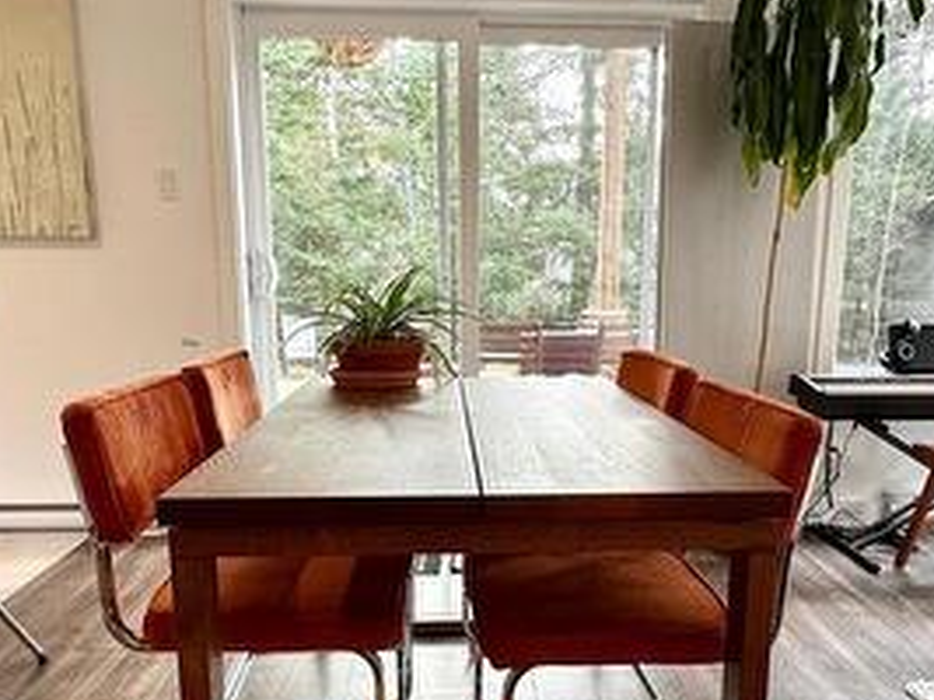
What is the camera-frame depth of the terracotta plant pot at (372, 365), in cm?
205.7
